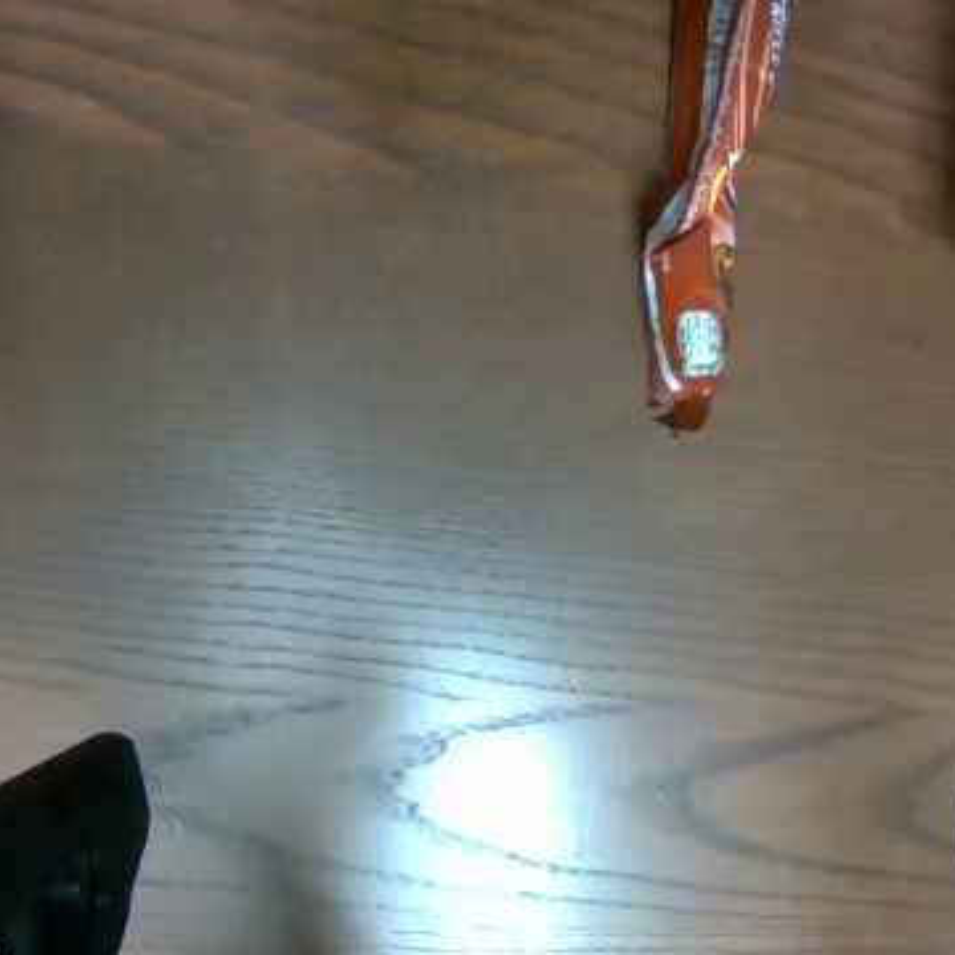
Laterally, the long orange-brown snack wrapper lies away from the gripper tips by 0.05 meters right.
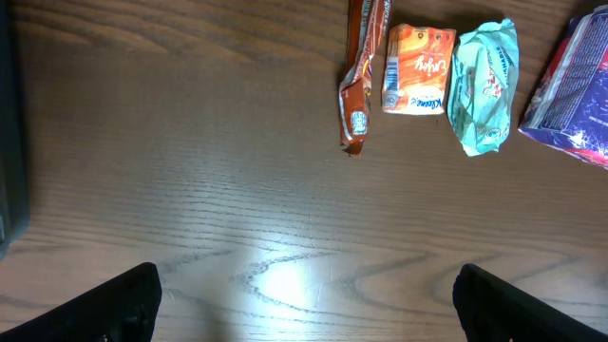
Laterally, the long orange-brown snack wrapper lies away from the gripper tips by 0.05 meters right.
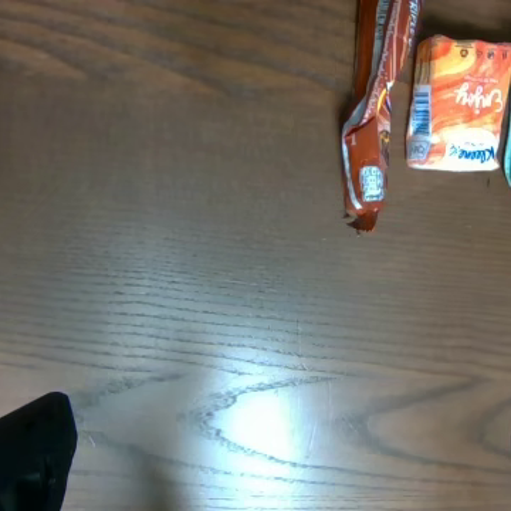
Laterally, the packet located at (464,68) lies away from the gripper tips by 0.10 meters right.
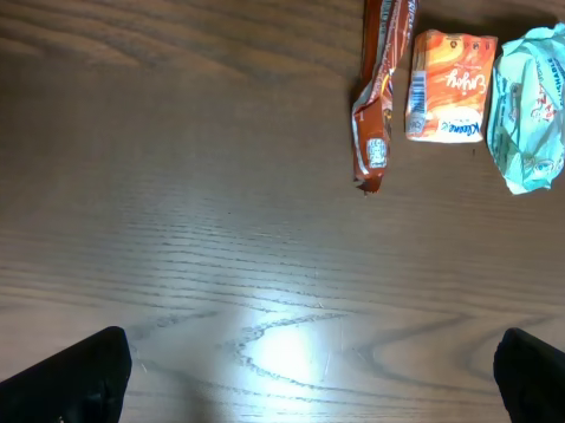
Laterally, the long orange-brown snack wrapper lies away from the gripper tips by 0.05 meters right.
